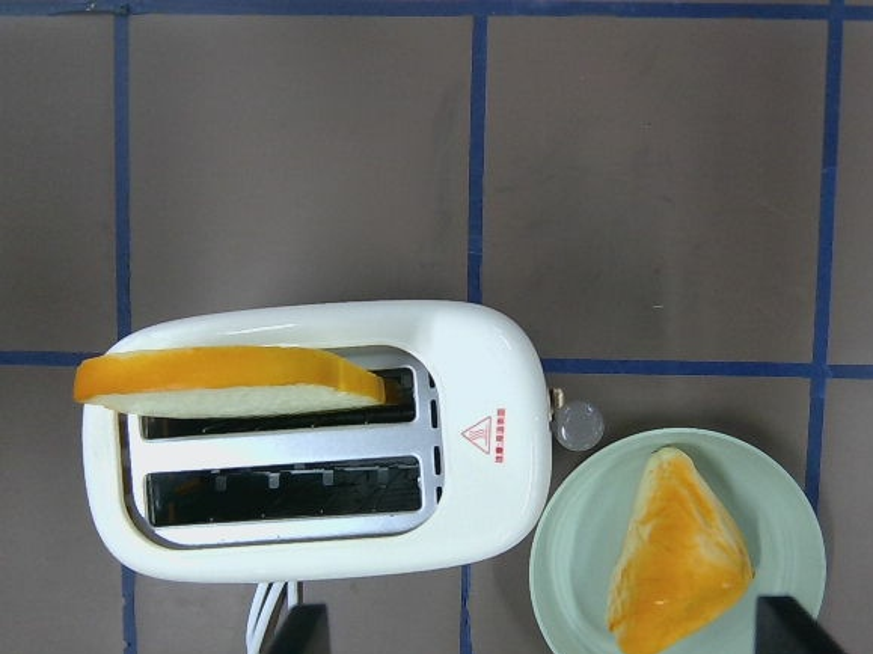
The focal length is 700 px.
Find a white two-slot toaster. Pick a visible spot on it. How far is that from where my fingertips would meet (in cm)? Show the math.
Where the fingertips would meet: at (538, 618), depth ≈ 16.0 cm
White two-slot toaster: at (430, 481), depth ≈ 32.7 cm
Ahead = object depth - fingertip depth = 32.7 - 16.0 = 16.7 cm
Right of the fingertips ≈ -3.9 cm
Down from the fingertips ≈ -0.2 cm
Straight-line distance = sqrt(ahead^2 + right^2 + down^2) = sqrt(16.7^2 + (-3.9)^2 + (-0.2)^2) = 17.2 cm
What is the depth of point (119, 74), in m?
0.474
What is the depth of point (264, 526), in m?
0.332
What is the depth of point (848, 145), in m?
0.472
